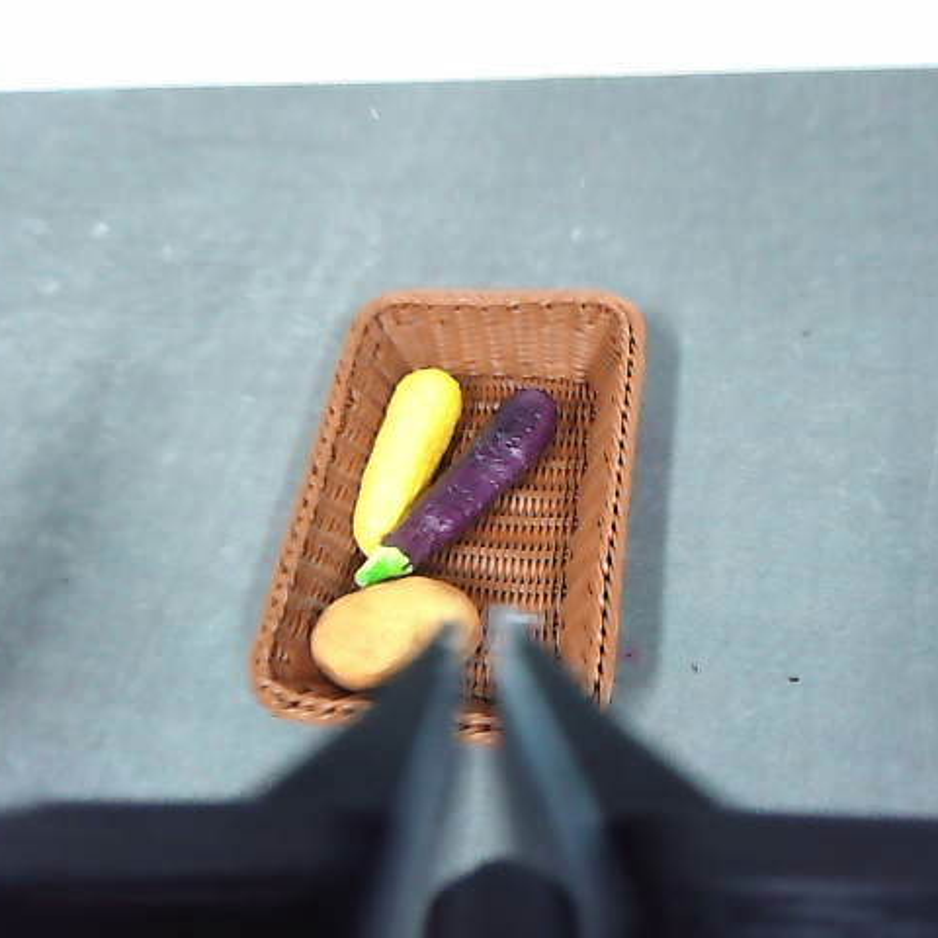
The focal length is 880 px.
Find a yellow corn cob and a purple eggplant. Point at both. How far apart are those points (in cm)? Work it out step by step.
Yellow corn cob: pixel (407, 456), depth ≈ 53.3 cm
Purple eggplant: pixel (485, 475), depth ≈ 52.1 cm
Gap across the image ≈ 4.9 cm
Depth gap = 53.3 - 52.1 = 1.2 cm
Total distance = sqrt(gap across the image^2 + depth gap^2) = sqrt(4.9^2 + 1.2^2) = 5.0 cm
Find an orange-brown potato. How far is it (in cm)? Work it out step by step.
Location: (391, 630)
Edge pixels: (314, 657), (473, 602)
Apparent size = sqrt((473 - 314)^2 + (657 - 602)^2) = 168 px
Physical size ≈ 8.9 cm
Depth = focal length * physical size / apparent size = 880 * 8.9 / 168 = 46.6 cm
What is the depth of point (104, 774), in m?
0.517
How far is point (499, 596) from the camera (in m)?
0.523
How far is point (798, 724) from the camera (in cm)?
47.3
